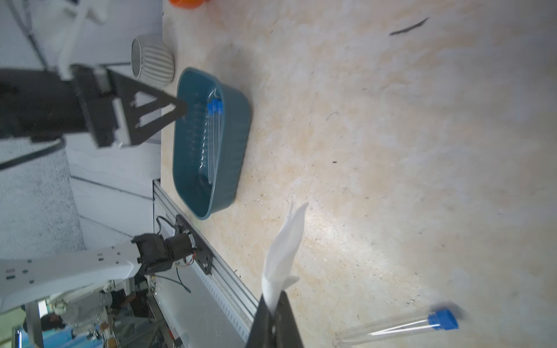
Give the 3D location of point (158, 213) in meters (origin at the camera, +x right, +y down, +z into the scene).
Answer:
(-0.416, 0.095, 0.699)

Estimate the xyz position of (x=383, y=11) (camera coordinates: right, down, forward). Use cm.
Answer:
(10.9, -16.2, 19.6)

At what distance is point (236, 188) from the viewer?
38.8cm

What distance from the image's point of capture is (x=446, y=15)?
6.62 inches

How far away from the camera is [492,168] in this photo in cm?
16.2

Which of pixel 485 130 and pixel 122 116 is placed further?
pixel 122 116

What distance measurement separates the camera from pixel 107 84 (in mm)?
187

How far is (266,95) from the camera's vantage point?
0.311 meters

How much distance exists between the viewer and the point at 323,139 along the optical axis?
257mm

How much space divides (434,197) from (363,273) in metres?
0.117

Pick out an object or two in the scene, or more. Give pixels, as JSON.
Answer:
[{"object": "wipe", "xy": [283, 256]}]

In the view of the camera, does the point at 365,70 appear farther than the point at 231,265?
No

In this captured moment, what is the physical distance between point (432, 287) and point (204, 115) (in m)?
0.442

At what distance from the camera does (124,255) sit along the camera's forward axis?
40.8cm

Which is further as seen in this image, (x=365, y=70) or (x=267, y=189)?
(x=267, y=189)

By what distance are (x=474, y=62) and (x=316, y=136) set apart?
0.154m

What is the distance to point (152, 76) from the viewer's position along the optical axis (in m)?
0.460

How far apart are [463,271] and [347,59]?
233 mm
